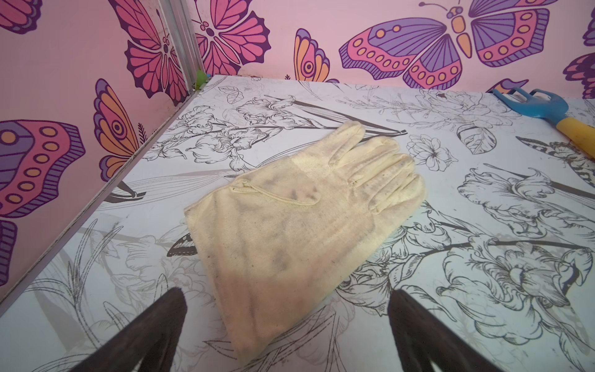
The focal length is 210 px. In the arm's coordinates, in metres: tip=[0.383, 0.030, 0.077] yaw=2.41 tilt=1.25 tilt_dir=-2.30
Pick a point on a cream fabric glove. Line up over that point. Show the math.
Cream fabric glove: pixel (284, 231)
Going straight down, the gripper lands at: (288, 333)
Offset right in the picture ≈ -0.005 m
Offset up in the picture ≈ 0.071 m
Picture right, in the arm's axes = (cos(yaw), sin(yaw)) = (cos(2.41), sin(2.41)) = (-0.744, 0.668)
Picture up, in the arm's axes = (-sin(yaw), cos(yaw)) = (-0.668, -0.744)
Move = offset right × picture right + offset up × picture up = -0.005 × (-0.744, 0.668) + 0.071 × (-0.668, -0.744) = (-0.044, -0.056) m
Goal = tip + move = (0.383, 0.030) + (-0.044, -0.056) = (0.339, -0.026) m
Length of the move = √((-0.044)² + (-0.056)²) = 0.071 m
Already lined up (within 0.02 m)? 0.071 ≥ 0.02, so no
